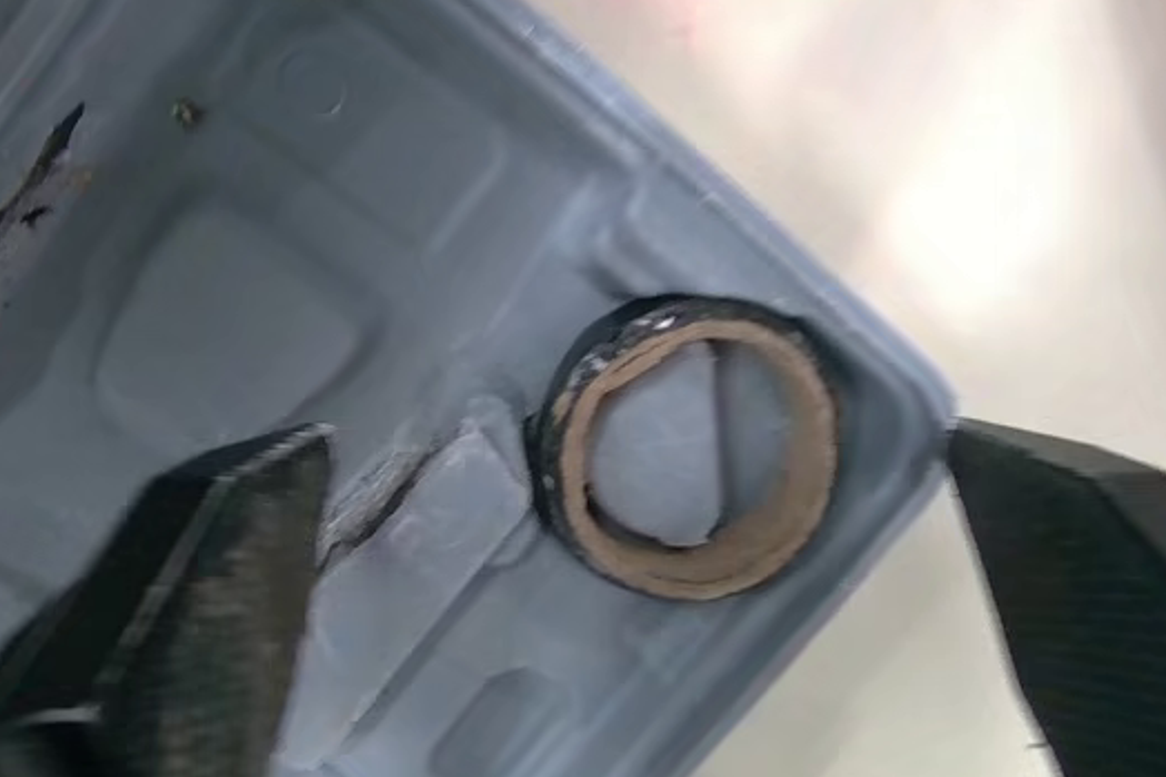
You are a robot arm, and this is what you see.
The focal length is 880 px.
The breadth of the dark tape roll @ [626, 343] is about 4.1 cm.
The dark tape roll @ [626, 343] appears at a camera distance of 10.7 cm.
